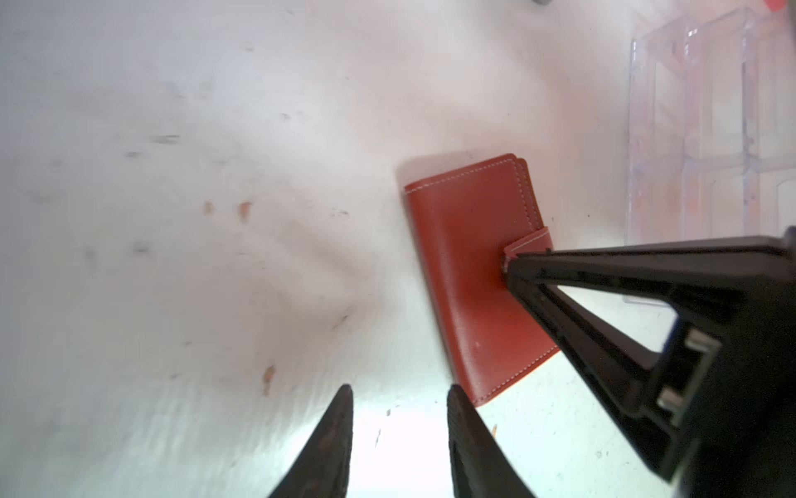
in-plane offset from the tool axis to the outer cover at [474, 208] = Right by 39mm, then up by 39mm
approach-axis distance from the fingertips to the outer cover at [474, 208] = 74mm
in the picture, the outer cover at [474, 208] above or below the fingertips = Above
